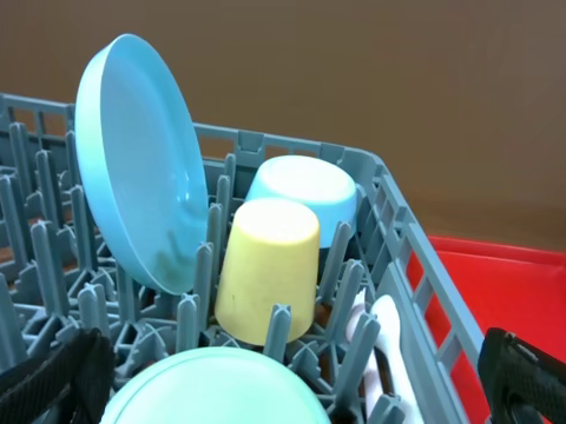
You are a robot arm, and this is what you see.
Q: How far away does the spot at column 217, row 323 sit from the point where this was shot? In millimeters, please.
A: 275 millimeters
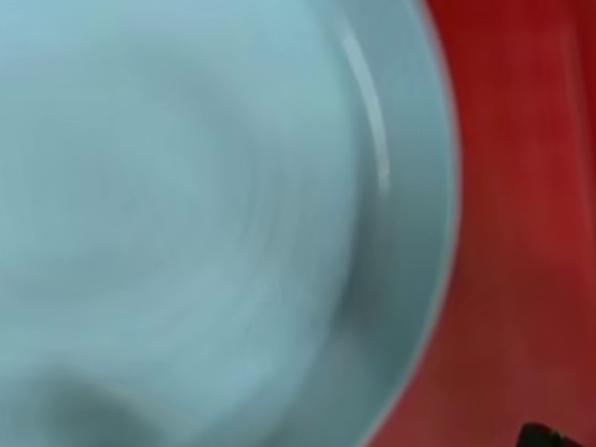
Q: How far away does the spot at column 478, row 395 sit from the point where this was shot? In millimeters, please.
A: 184 millimeters
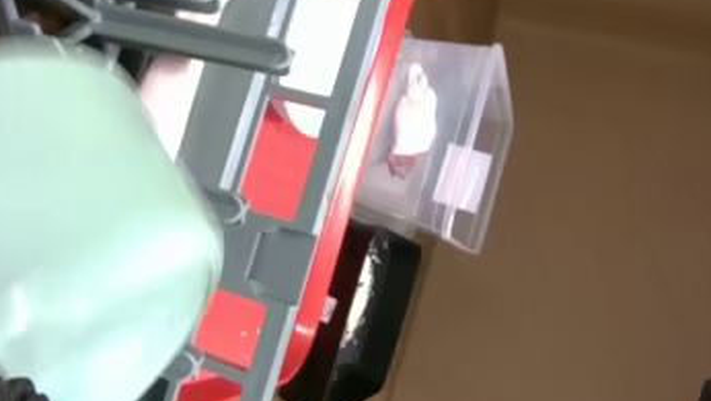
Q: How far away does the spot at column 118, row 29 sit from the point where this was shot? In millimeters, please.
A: 239 millimeters
